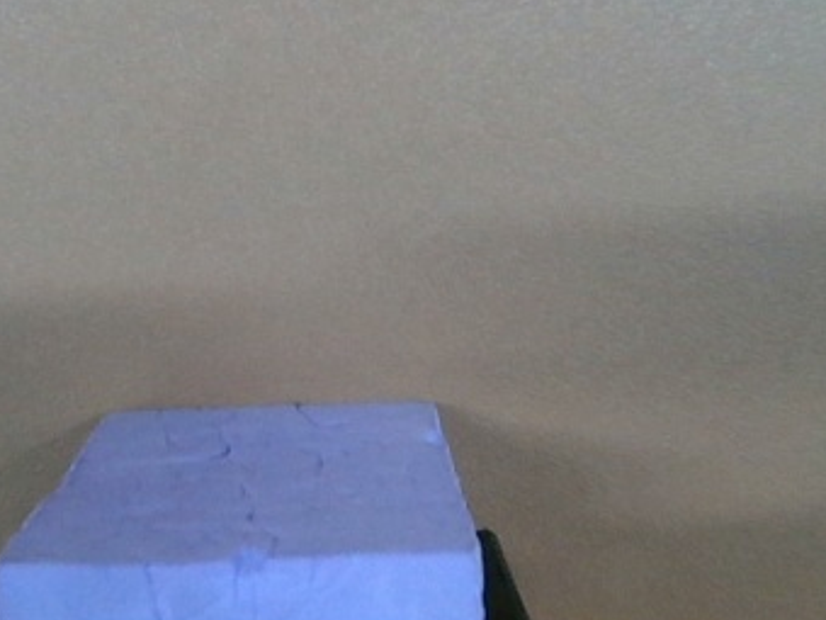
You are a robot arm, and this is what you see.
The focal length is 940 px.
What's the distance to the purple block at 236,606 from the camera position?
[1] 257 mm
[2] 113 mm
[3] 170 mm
2

